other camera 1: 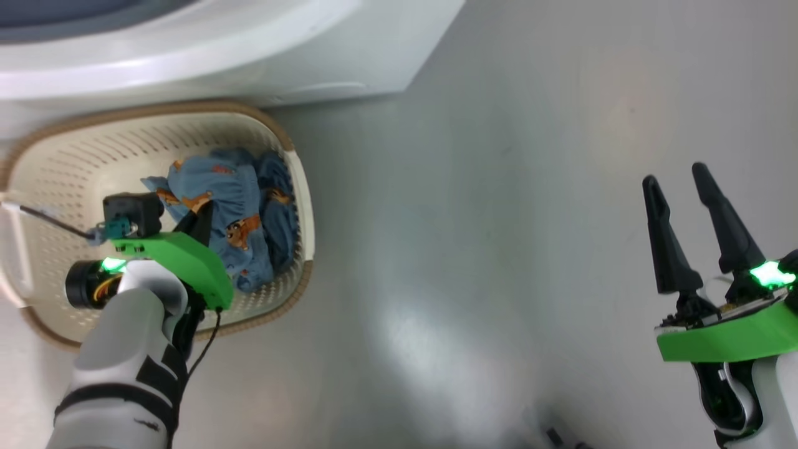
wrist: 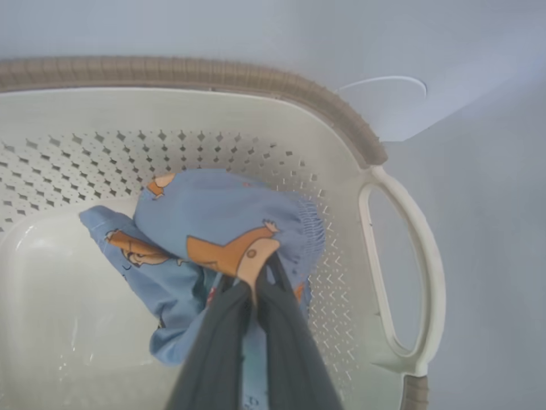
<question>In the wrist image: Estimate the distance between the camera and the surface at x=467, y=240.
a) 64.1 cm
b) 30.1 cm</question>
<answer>b)</answer>
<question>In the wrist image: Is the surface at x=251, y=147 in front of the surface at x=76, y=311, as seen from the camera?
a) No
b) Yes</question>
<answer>b)</answer>
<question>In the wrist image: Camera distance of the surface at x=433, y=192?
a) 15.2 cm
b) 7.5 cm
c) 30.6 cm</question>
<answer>c)</answer>
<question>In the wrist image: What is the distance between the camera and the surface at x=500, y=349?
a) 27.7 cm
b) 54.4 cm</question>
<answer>a)</answer>
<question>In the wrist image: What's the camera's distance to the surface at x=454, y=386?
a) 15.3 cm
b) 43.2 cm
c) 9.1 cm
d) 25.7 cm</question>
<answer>d)</answer>
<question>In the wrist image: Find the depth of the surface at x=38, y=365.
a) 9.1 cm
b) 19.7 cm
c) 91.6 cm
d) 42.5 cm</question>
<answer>b)</answer>
